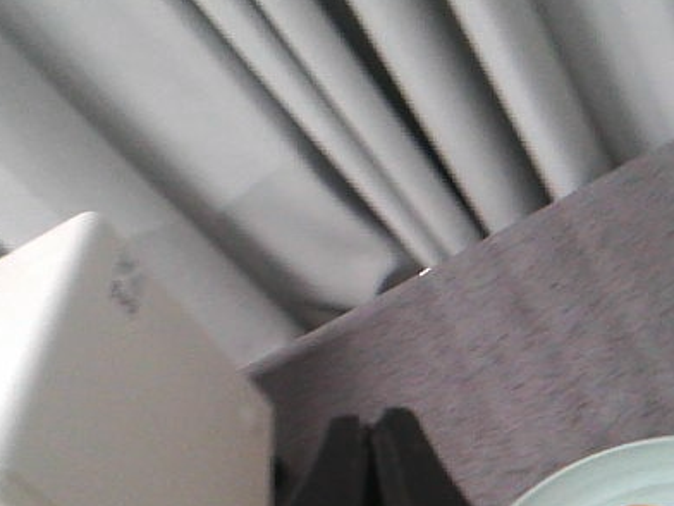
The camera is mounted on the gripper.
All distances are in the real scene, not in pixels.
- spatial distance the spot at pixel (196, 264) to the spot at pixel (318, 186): 10.7cm
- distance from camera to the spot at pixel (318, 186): 62.1cm
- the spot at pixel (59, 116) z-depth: 57.9cm
